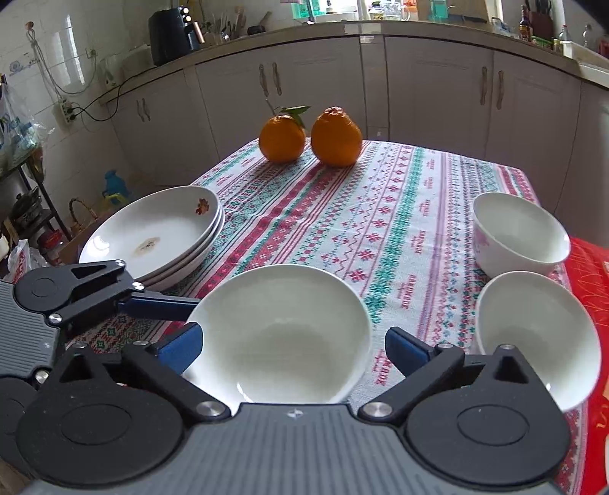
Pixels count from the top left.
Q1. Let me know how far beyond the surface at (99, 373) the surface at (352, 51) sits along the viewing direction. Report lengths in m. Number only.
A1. 0.713

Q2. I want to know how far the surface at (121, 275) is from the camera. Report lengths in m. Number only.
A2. 0.168

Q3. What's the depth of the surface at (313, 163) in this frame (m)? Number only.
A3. 0.447

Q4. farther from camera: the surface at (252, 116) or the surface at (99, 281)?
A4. surface at (252, 116)

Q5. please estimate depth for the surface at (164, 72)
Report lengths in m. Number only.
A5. 1.057

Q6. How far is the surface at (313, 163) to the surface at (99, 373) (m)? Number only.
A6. 0.439

